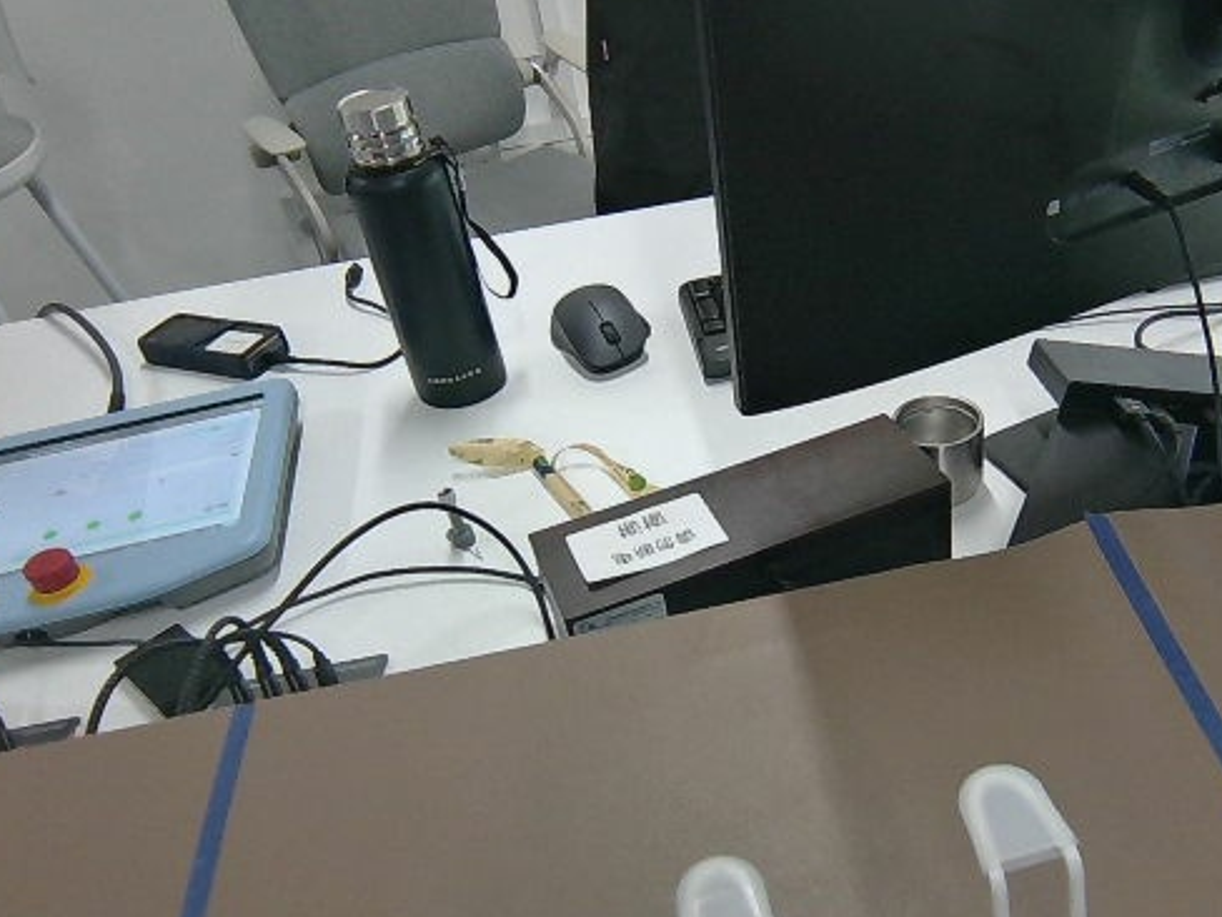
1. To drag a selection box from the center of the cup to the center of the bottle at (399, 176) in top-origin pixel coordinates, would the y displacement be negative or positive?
Negative.
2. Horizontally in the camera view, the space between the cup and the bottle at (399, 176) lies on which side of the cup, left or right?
Left.
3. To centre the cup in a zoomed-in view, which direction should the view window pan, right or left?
Right.
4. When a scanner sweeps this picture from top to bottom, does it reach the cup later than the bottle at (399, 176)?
Yes.
